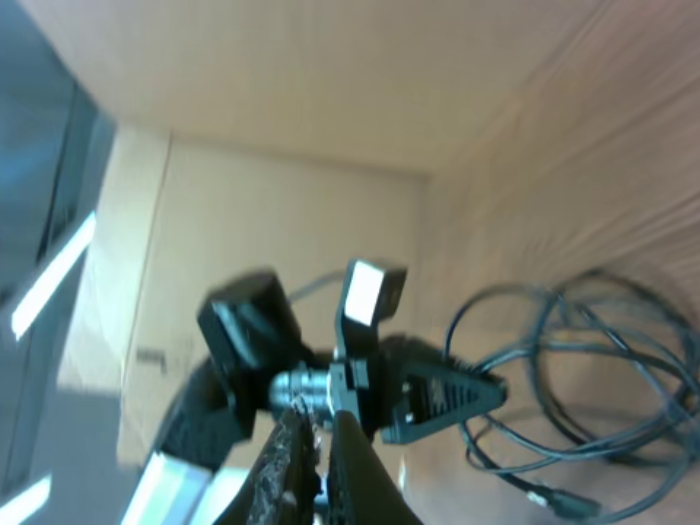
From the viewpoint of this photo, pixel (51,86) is 107 inches away.
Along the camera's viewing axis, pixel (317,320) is 43 inches out.
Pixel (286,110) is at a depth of 36 inches.
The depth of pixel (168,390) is 41 inches.
